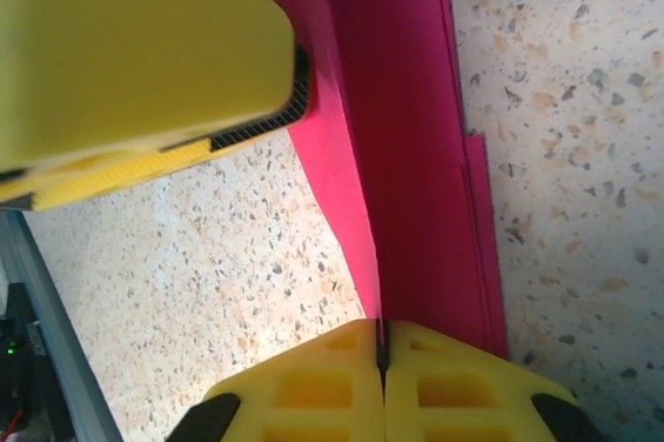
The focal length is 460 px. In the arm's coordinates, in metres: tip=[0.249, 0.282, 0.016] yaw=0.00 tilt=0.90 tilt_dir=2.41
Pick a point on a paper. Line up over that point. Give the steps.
Paper: at (400, 121)
Spot straight below the gripper: (415, 335)
Gap right in the image ≈ 0.001 m
Gap up in the image ≈ 0.046 m
Image right, in the arm's axes = (cos(yaw), sin(yaw)) = (cos(0.00), sin(0.00)) = (1.000, 0.000)
Image up, in the arm's axes = (-sin(yaw), cos(yaw)) = (0.000, 1.000)
Move = gap right × image right + gap up × image up = 0.001 × (1.000, 0.000) + 0.046 × (0.000, 1.000) = (0.001, 0.046) m
Goal = tip + move = (0.249, 0.282) + (0.001, 0.046) = (0.250, 0.328) m
Length of the move = √(0.001² + 0.046²) = 0.046 m
Lined up to begin with (within 0.02 m)? 0.046 ≥ 0.02, so no
